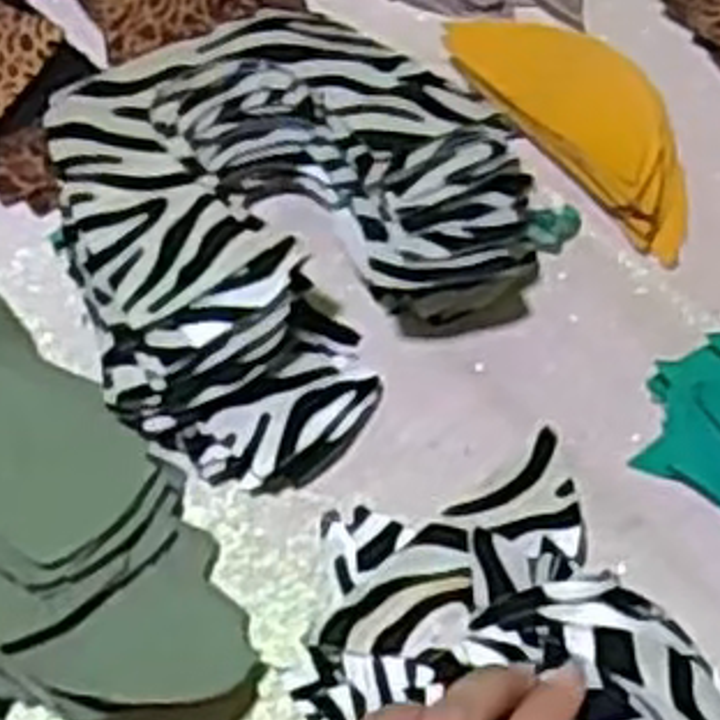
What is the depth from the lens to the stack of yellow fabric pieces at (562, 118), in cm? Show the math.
Opposite edges: (445, 24), (679, 257)
Actual size across the line of sight ~ 13.9 cm
Size in pixels = sqrt((679 - 445)**2 + (257 - 24)**2) = 330 px
Focal length ~ 1500 px
Distance = focal length * actual size / size in pixels = 1500 * 13.9 / 330 = 63.2 cm
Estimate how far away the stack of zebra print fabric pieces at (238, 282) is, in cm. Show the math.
Opposite edges: (57, 242), (553, 242)
Actual size across the line of sight ~ 19.3 cm
Size in pixels = 553 - 57 = 496 px
Distance = focal length * actual size / size in pixels = 1500 * 19.3 / 496 = 58.4 cm
